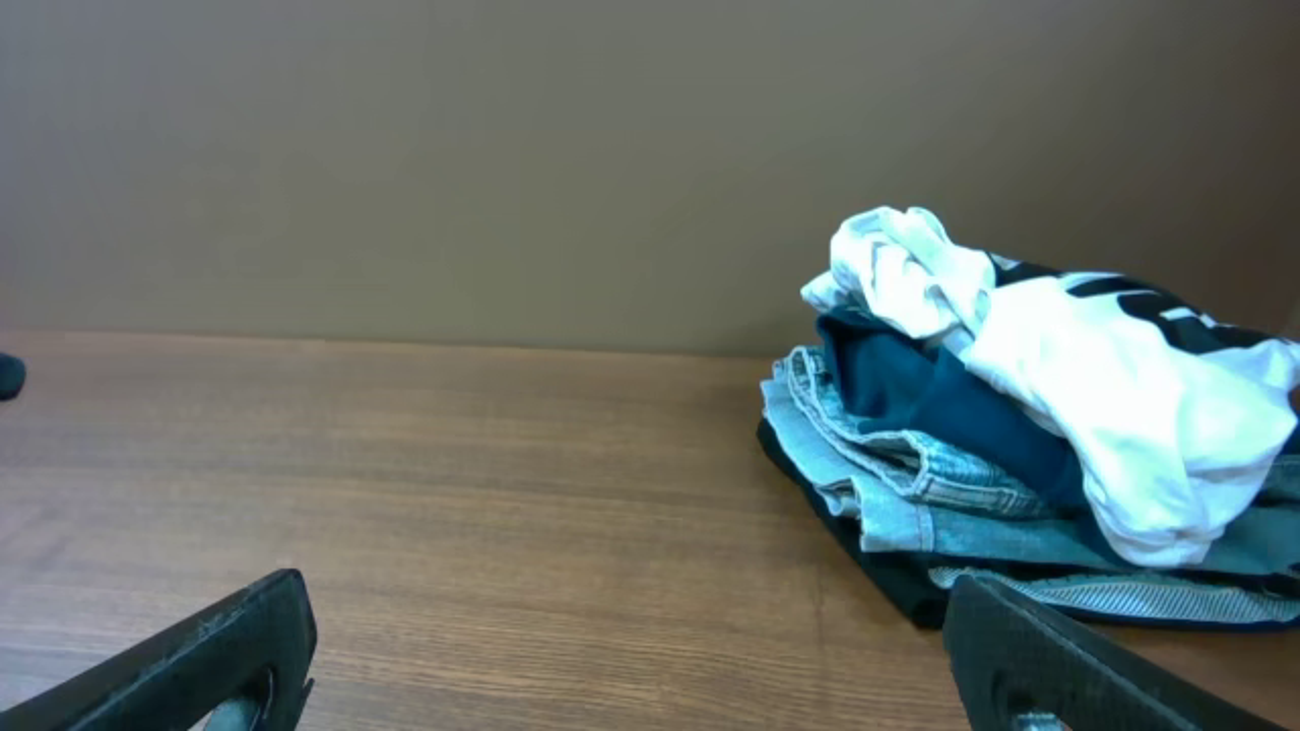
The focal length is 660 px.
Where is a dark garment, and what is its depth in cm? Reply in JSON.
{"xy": [904, 384], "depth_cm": 37.6}
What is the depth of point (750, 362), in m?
0.624
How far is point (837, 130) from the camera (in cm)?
54.0
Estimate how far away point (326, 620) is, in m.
0.337
